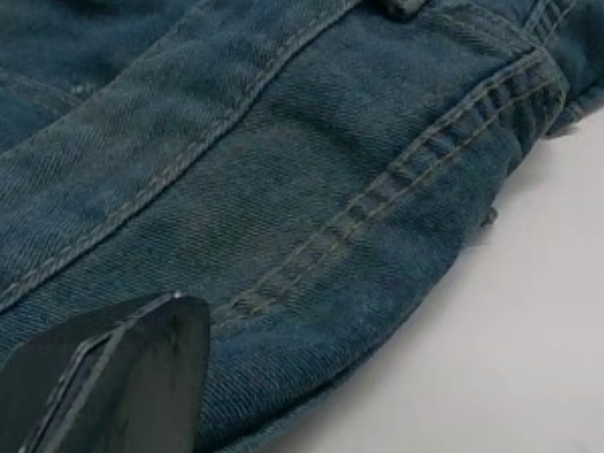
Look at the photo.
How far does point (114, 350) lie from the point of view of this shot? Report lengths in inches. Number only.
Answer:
3.0
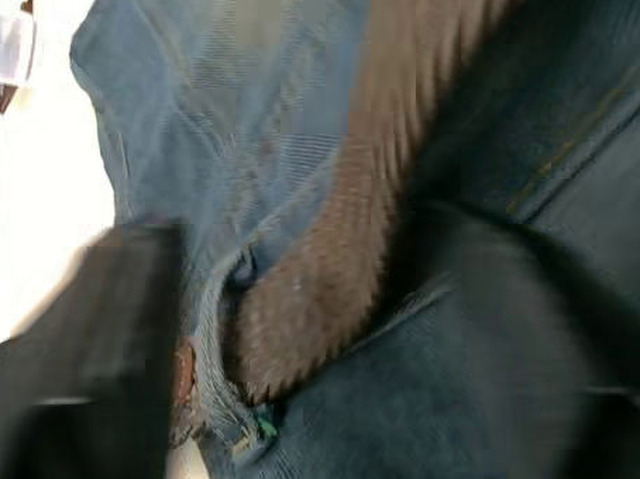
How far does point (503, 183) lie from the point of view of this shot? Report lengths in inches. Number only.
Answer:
3.8
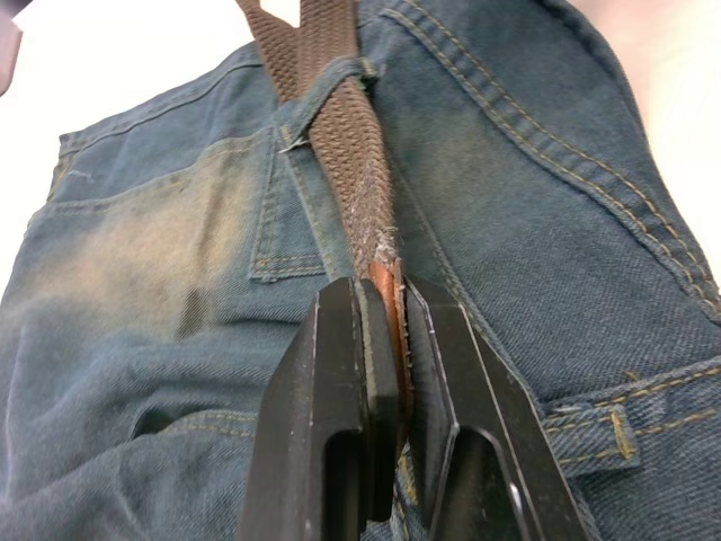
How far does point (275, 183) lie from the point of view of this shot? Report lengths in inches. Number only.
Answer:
6.8
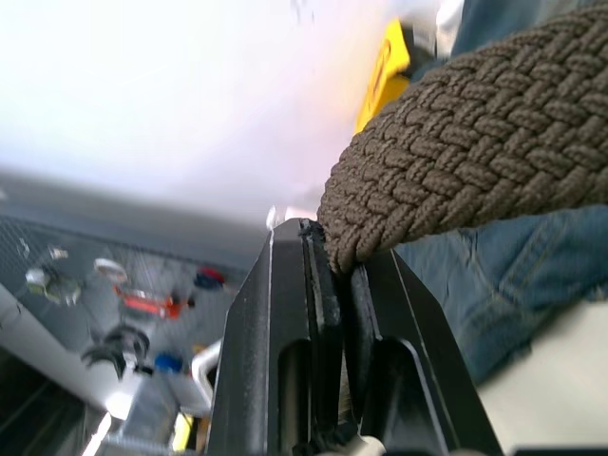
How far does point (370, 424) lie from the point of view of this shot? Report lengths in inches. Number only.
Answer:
2.5
